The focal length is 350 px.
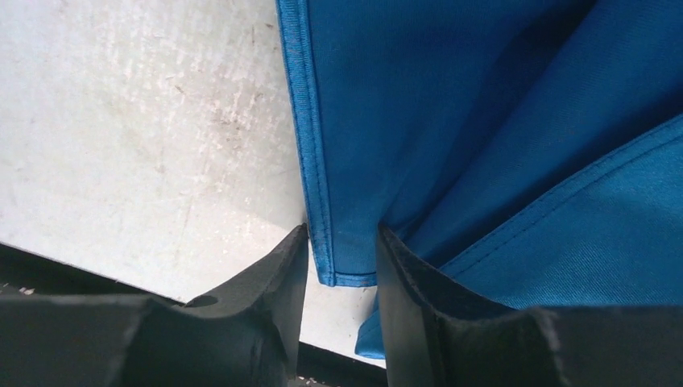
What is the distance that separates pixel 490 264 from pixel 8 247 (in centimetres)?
22.0

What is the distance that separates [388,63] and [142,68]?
8.3 centimetres

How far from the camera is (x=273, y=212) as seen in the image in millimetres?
148

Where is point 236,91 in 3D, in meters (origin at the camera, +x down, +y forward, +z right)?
(-0.035, 0.120, -0.038)

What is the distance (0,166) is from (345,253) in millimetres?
146

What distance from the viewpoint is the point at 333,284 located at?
0.163 metres

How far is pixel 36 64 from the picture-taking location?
4.64 inches

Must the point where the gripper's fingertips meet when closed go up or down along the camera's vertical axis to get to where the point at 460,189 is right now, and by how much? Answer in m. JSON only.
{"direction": "up", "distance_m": 0.019}

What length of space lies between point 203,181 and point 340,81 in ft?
0.229

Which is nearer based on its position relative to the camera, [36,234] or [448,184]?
[448,184]

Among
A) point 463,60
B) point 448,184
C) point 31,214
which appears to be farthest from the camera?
point 31,214

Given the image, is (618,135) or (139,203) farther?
(139,203)

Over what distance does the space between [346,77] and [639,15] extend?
79mm

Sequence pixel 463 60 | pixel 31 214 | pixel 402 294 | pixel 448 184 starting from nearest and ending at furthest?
1. pixel 402 294
2. pixel 463 60
3. pixel 448 184
4. pixel 31 214

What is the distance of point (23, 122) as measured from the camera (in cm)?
13.0

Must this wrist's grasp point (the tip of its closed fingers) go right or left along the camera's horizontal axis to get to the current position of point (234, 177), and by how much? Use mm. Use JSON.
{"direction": "left", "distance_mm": 42}

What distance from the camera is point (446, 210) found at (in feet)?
0.431

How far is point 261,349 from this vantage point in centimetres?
6.6

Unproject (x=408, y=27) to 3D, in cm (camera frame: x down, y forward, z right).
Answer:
(-5.0, 10.3, 1.9)

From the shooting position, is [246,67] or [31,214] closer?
[246,67]

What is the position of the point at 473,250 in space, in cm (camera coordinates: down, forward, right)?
(2.1, 12.9, 4.8)

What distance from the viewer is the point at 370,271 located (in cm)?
16.0

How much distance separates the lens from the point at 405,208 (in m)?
0.140

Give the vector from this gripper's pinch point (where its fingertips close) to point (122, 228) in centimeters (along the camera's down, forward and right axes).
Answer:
(-0.1, 0.6, -9.9)

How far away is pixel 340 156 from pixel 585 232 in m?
0.089

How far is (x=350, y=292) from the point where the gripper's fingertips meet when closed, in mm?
39

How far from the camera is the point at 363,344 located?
17.1 centimetres
